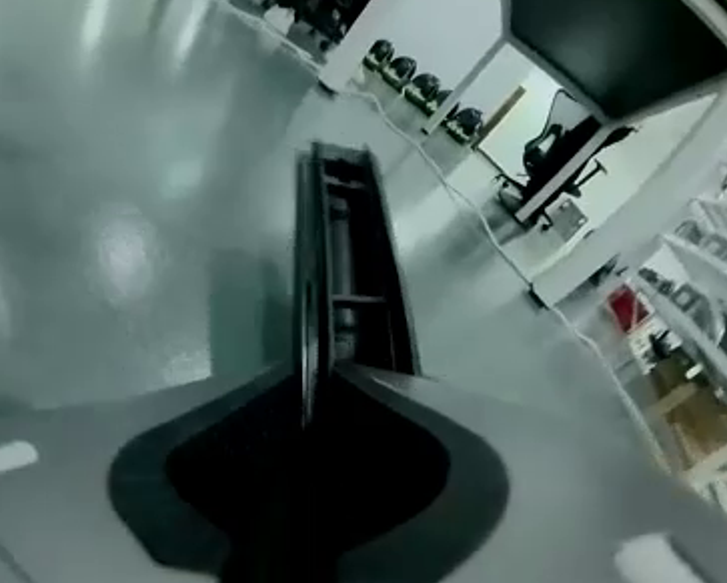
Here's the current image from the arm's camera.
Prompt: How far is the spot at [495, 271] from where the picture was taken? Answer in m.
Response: 0.53 m

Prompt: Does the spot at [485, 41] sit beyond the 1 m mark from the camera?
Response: yes

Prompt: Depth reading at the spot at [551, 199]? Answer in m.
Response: 1.45 m

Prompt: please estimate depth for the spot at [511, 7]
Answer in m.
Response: 0.88 m

